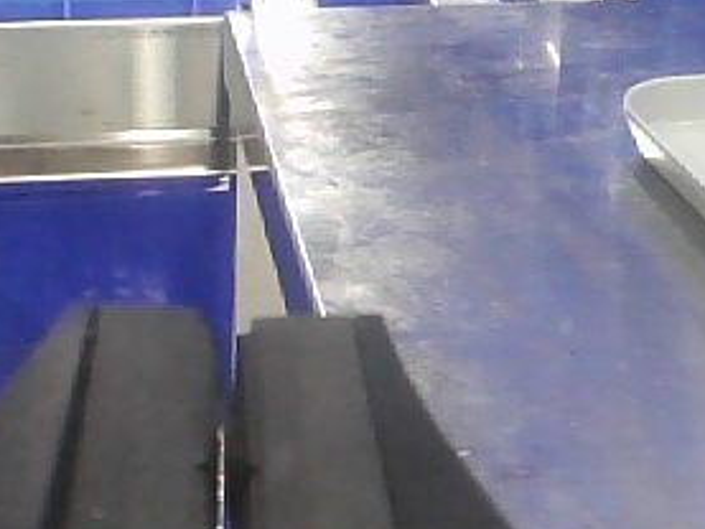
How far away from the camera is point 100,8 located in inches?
24.17

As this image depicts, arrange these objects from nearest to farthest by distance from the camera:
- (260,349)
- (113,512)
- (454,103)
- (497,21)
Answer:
1. (113,512)
2. (260,349)
3. (454,103)
4. (497,21)

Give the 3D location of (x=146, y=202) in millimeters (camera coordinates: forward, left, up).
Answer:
(1210, 197, 59)

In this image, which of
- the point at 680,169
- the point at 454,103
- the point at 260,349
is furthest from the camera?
the point at 454,103

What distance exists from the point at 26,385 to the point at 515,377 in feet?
0.94

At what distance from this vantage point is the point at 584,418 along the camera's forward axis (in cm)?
36.3

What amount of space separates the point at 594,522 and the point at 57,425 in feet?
0.84

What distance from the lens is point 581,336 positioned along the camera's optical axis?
393 millimetres

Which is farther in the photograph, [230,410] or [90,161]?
[90,161]

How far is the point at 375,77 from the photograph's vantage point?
21.34 inches

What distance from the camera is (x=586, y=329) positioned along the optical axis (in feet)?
1.30

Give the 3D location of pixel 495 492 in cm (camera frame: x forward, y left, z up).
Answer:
(33.8, -3.5, -5.6)

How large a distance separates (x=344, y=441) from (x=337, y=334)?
1.7 cm

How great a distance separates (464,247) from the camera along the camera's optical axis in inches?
16.86

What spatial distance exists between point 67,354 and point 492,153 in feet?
1.29

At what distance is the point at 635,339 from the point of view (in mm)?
394

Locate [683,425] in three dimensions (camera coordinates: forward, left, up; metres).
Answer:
(0.363, -0.087, -0.042)

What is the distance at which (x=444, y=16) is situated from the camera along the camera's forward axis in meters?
0.60

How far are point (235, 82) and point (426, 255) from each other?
0.584ft

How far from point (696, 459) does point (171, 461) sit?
28.1cm

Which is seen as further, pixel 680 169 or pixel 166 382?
pixel 680 169

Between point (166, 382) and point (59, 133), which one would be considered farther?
point (59, 133)

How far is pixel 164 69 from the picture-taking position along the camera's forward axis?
0.63m
